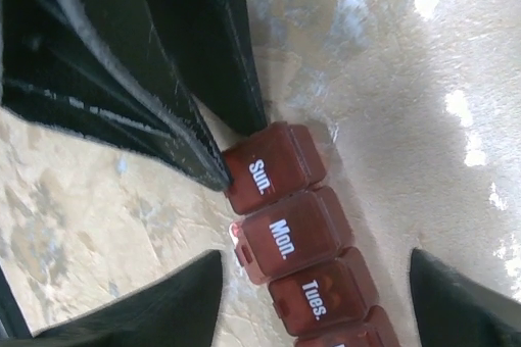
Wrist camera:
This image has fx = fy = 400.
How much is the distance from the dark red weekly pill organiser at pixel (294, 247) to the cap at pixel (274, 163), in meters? 0.033 m.
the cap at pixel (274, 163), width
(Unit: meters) 0.036 m.
